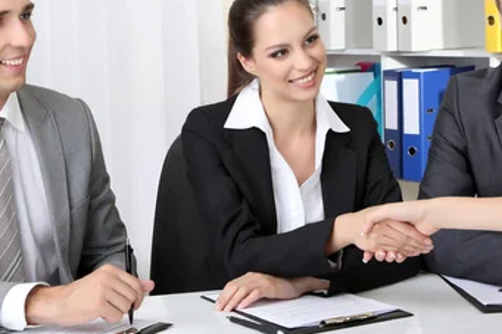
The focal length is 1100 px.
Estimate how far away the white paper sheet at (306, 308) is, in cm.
204.8
